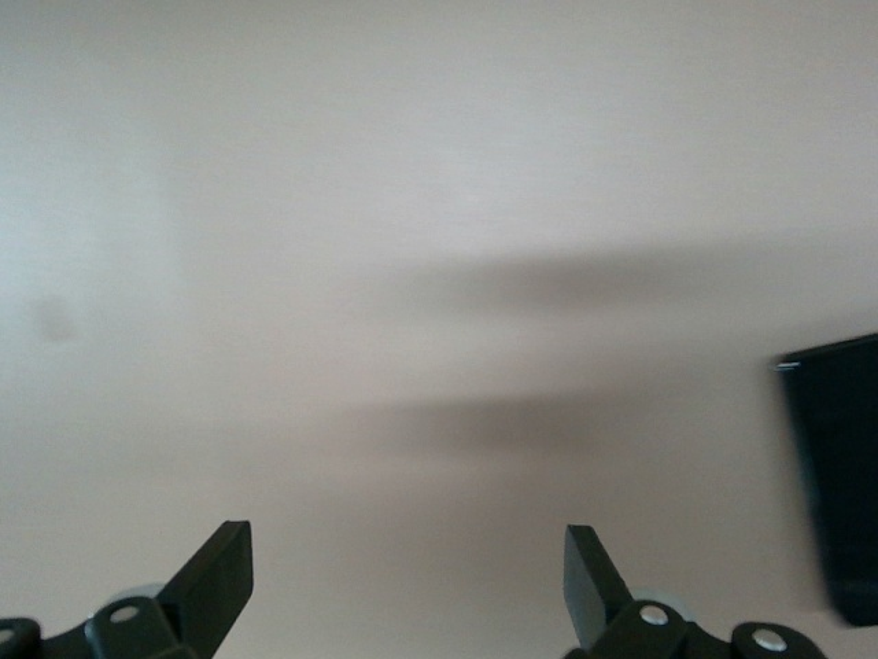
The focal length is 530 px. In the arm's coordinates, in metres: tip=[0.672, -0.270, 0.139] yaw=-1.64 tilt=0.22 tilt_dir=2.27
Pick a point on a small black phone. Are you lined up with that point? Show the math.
Small black phone: at (830, 380)
Spot straight below the gripper: (467, 379)
Gap right in the image ≈ 0.192 m
Gap up in the image ≈ 0.005 m
Image right, in the arm's axes = (cos(yaw), sin(yaw)) = (cos(-1.64), sin(-1.64)) = (-0.069, -0.998)
Image up, in the arm's axes = (-sin(yaw), cos(yaw)) = (0.998, -0.069)
Move = gap right * image right + gap up * image up = 0.192 * (-0.069, -0.998) + 0.005 * (0.998, -0.069) = (-0.008, -0.192) m
Target = tip + move = (0.672, -0.270) + (-0.008, -0.192) = (0.664, -0.462) m
Distance to move = sqrt((-0.008)^2 + (-0.192)^2) = 0.192 m
Lined up (within 0.02 m)? 0.192 >= 0.02, so no
